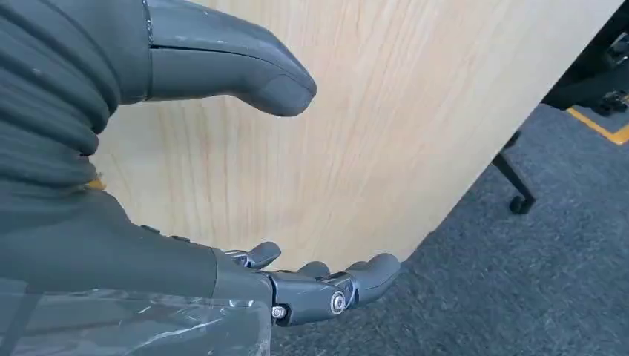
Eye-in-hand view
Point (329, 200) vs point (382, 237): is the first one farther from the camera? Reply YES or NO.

NO.

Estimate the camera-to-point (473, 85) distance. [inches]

About 14.9 inches.

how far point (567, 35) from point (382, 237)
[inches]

About 16.4 inches.

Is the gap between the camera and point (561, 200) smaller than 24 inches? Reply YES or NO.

NO.

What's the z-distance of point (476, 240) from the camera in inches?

About 39.1 inches.

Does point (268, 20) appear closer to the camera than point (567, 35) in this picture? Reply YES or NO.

YES.

